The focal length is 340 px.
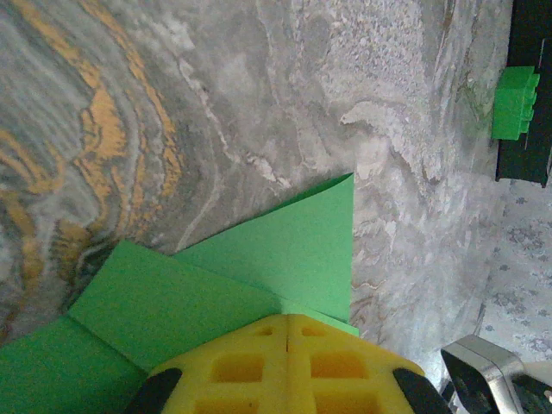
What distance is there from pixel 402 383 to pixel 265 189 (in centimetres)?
4.8

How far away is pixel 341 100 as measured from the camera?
9.7cm

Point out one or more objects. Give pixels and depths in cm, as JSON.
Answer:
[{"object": "block", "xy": [514, 102], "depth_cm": 25.7}]

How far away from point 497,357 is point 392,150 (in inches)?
5.33

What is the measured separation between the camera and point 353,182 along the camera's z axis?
0.360 ft

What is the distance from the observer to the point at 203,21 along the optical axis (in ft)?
0.193

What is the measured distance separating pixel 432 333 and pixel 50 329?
0.285 m

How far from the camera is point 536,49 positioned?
25.4 cm

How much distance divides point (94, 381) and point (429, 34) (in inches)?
6.26

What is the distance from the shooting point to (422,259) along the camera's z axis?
0.659 ft

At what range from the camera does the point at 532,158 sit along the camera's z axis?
12.33 inches

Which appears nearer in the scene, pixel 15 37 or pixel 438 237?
pixel 15 37

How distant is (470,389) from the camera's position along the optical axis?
19.2 centimetres

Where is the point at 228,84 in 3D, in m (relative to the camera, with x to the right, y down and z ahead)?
(-0.010, -0.024, 0.066)

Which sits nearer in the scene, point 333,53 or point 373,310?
point 333,53

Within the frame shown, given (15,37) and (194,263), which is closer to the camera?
(15,37)

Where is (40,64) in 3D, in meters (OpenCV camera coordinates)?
(-0.031, -0.018, 0.043)

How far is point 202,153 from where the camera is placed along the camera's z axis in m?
0.064
